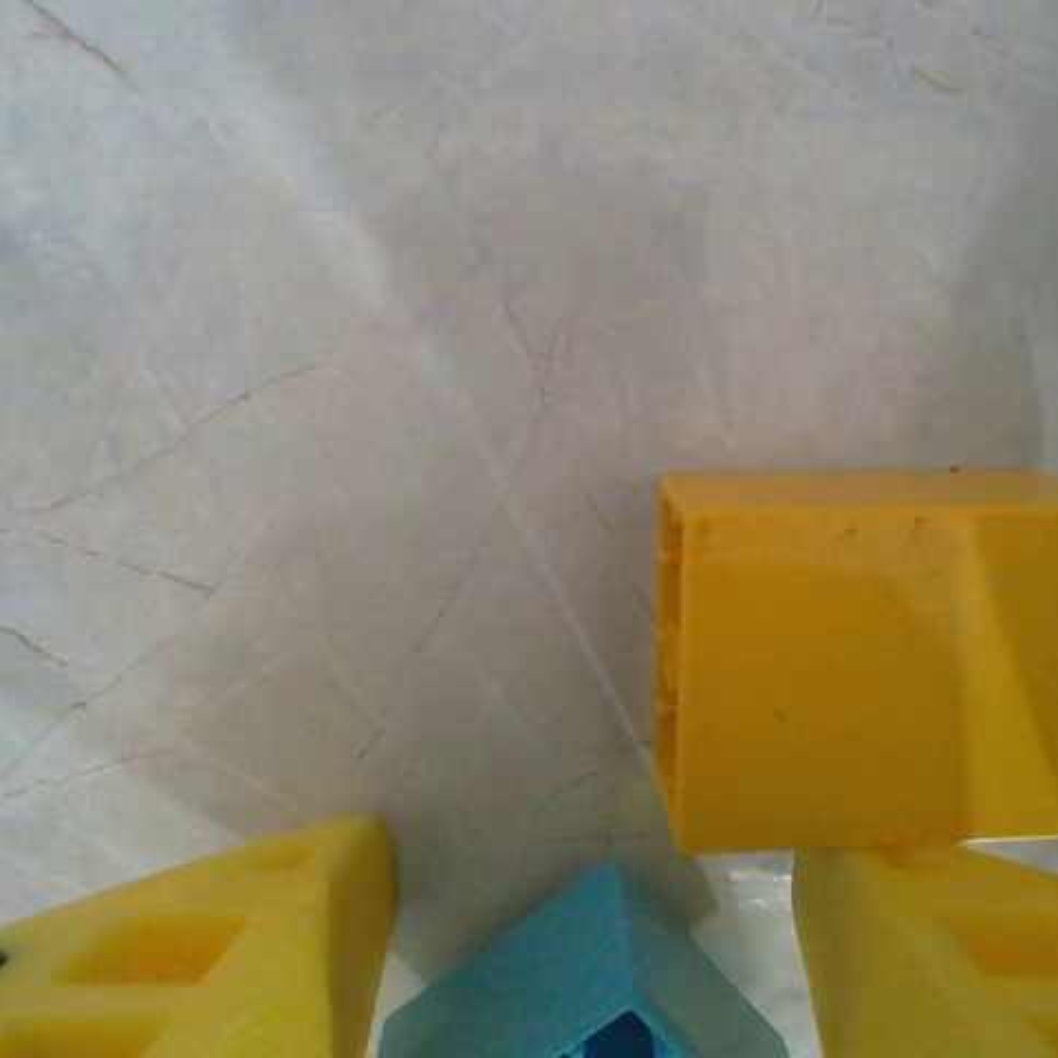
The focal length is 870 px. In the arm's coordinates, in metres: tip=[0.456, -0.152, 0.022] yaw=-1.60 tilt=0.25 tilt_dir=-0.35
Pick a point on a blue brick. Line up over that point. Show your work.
Blue brick: pixel (576, 984)
Going straight down, the gripper lands at: (592, 859)
Error right in the picture ≈ -0.003 m
Error up in the picture ≈ -0.004 m
Picture right, in the arm's axes = (cos(yaw), sin(yaw)) = (cos(-1.60), sin(-1.60)) = (-0.029, -1.000)
Picture up, in the arm's axes = (-sin(yaw), cos(yaw)) = (1.000, -0.029)
Move = error right × picture right + error up × picture up = -0.003 × (-0.029, -1.000) + (-0.004) × (1.000, -0.029) = (-0.004, 0.003) m
New position = tip + move = (0.456, -0.152) + (-0.004, 0.003) = (0.452, -0.149) m
Distance to move = √((-0.004)² + 0.003²) = 0.005 m
Already lined up (within 0.02 m)? 0.005 < 0.02, so yes
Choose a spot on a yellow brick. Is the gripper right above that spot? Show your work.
Yellow brick: pixel (884, 662)
Going straight down, the gripper lands at: (592, 859)
Error right in the picture ≈ 0.024 m
Error up in the picture ≈ 0.028 m
Picture right, in the arm's axes = (cos(yaw), sin(yaw)) = (cos(-1.60), sin(-1.60)) = (-0.029, -1.000)
Picture up, in the arm's axes = (-sin(yaw), cos(yaw)) = (1.000, -0.029)
Move = error right × picture right + error up × picture up = 0.024 × (-0.029, -1.000) + 0.028 × (1.000, -0.029) = (0.027, -0.025) m
New position = tip + move = (0.456, -0.152) + (0.027, -0.025) = (0.483, -0.177) m
Distance to move = √(0.027² + (-0.025)²) = 0.037 m
Lined up (within 0.02 m)? 0.037 ≥ 0.02, so no
